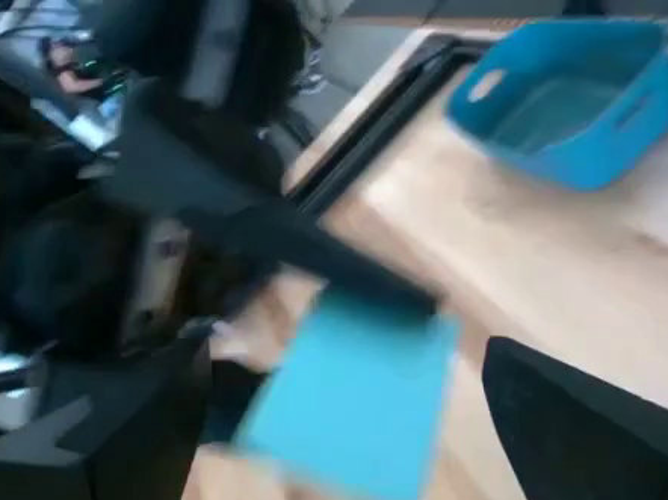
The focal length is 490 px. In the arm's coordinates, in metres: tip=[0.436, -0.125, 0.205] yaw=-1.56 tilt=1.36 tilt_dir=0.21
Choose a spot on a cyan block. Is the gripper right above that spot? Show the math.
Cyan block: pixel (349, 399)
Going straight down, the gripper lands at: (351, 359)
Error right in the image ≈ 0.005 m
Error up in the image ≈ -0.019 m
Image right, in the arm's axes = (cos(yaw), sin(yaw)) = (cos(-1.56), sin(-1.56)) = (0.011, -1.000)
Image up, in the arm's axes = (-sin(yaw), cos(yaw)) = (1.000, 0.011)
Move = error right · image right + error up · image up = 0.005 · (0.011, -1.000) + (-0.019) · (1.000, 0.011) = (-0.019, -0.005) m
Target = tip + move = (0.436, -0.125) + (-0.019, -0.005) = (0.417, -0.130) m
Distance to move = √((-0.019)² + (-0.005)²) = 0.01965 m
Lined up (within 0.02 m)? 0.01965 < 0.02, so yes
